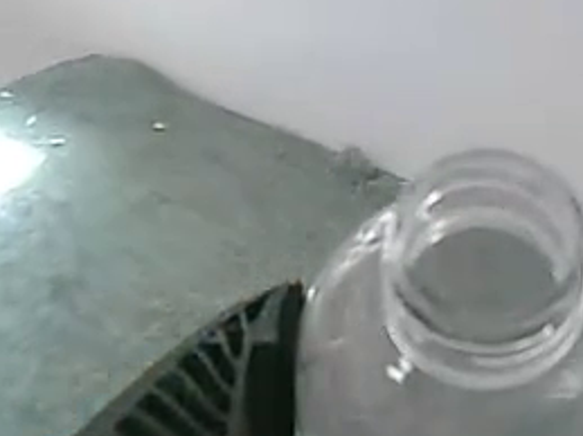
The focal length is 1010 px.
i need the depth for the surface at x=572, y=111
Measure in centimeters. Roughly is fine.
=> approx. 60 cm
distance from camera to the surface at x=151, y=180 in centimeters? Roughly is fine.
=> approx. 69 cm
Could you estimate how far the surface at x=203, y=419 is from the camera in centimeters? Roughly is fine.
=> approx. 11 cm
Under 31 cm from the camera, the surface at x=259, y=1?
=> no
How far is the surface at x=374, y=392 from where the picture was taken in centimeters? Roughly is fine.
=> approx. 12 cm
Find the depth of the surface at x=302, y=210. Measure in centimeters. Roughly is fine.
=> approx. 65 cm
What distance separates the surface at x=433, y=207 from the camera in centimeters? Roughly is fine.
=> approx. 12 cm
